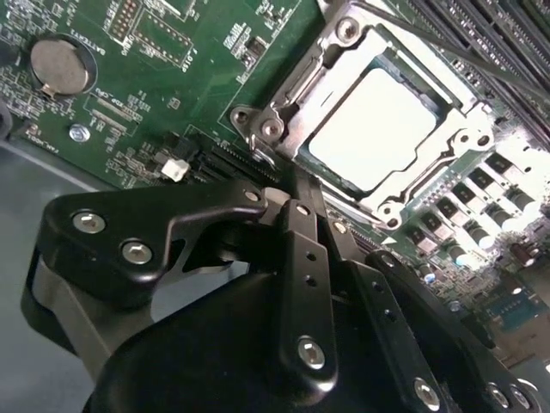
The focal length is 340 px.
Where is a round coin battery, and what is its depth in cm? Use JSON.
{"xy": [59, 64], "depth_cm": 12.6}
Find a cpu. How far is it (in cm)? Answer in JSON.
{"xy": [378, 129], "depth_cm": 14.3}
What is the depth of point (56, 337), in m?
0.08
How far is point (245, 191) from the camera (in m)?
0.11
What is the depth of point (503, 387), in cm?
7.9
